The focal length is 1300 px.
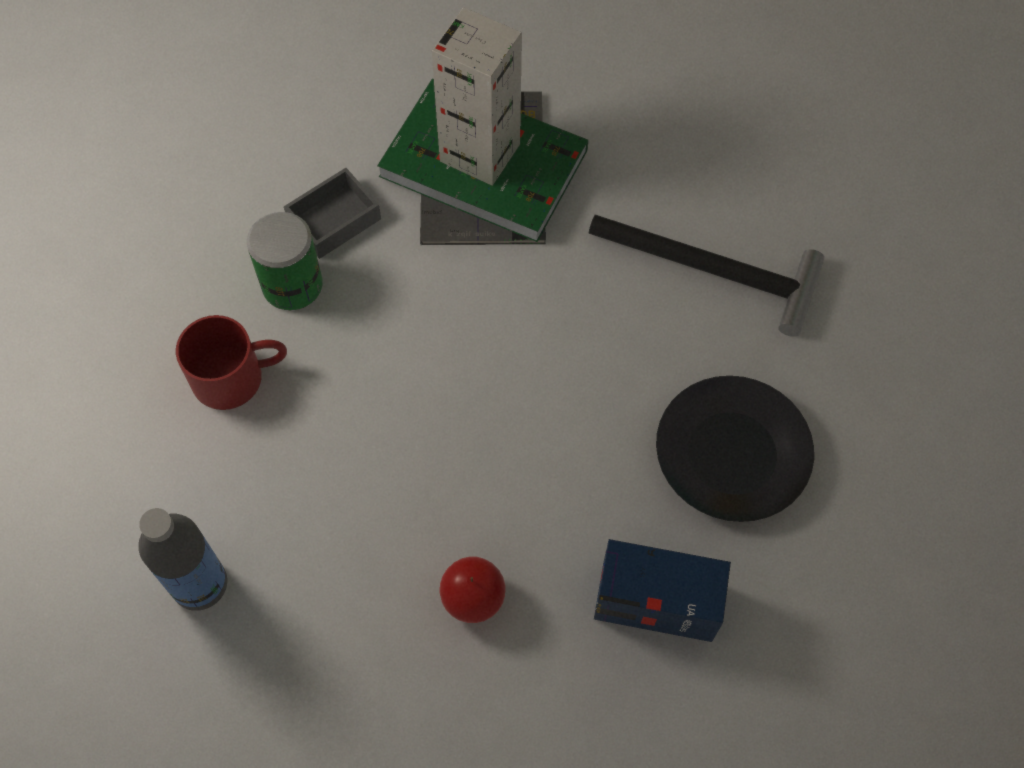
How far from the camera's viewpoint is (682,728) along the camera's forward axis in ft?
4.448

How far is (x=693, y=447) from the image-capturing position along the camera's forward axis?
1487 millimetres

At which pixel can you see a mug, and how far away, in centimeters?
(219, 357), 153.2 centimeters

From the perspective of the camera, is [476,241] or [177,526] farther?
[476,241]

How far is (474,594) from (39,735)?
474 mm

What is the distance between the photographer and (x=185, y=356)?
1.486m

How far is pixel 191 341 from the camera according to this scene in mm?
1488

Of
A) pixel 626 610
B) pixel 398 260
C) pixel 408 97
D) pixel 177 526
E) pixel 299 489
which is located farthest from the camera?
pixel 408 97

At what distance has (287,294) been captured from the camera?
152.4 centimetres

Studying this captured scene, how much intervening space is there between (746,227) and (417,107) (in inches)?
17.42

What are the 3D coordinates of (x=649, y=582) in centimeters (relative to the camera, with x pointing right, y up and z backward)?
(14.2, -20.5, -134.0)

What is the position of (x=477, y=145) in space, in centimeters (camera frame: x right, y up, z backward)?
(-4.1, 28.3, -154.2)

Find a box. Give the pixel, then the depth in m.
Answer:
(478, 94), 1.452 m

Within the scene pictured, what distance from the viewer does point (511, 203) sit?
1.591 m

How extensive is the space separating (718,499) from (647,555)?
0.145 meters

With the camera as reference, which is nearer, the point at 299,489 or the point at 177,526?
the point at 177,526

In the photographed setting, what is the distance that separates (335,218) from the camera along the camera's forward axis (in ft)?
5.305

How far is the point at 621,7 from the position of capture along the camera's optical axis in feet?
5.801

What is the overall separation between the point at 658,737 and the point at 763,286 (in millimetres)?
550
